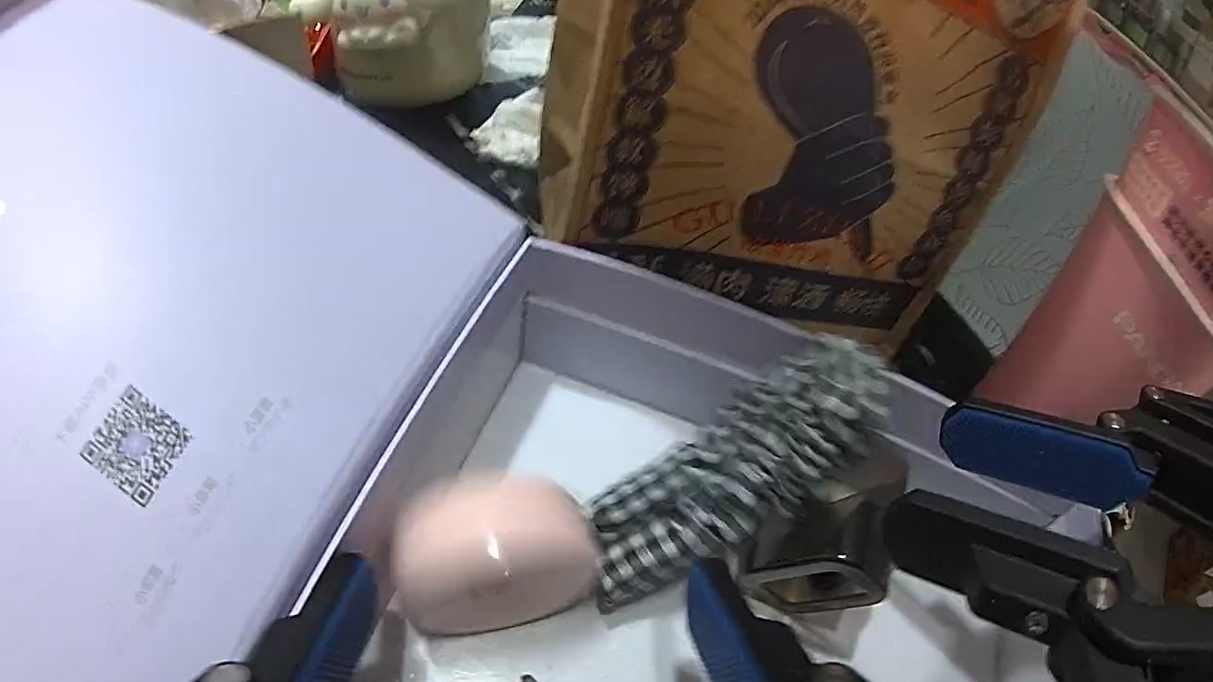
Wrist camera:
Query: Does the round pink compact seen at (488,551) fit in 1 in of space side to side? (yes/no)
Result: no
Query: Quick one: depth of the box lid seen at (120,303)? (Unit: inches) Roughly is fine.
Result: Roughly 4 in from the viewpoint.
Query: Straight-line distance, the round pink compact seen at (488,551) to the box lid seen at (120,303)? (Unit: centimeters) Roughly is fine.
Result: It comes to 10 cm.
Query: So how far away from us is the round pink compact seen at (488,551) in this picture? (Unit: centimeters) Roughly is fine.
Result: That's 13 cm.
